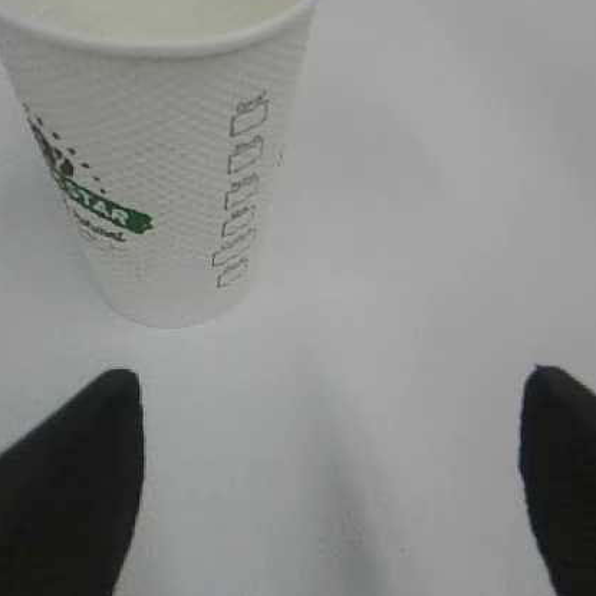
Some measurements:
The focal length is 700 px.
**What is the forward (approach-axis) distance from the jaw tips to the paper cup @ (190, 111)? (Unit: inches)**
around 2.5 in

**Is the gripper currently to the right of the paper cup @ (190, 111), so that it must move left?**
yes

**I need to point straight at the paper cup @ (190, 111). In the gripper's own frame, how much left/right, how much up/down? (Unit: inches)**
1.3 in left; 1.6 in up

